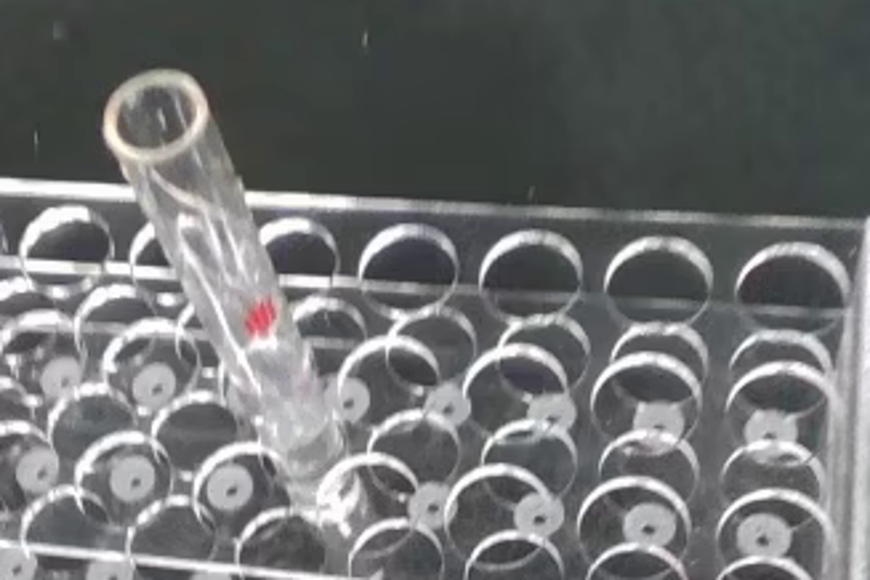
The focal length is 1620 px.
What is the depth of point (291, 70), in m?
0.422
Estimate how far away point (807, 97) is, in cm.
39.1
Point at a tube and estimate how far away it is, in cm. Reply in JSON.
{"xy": [158, 126], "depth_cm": 24.5}
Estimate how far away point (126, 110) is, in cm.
24.1
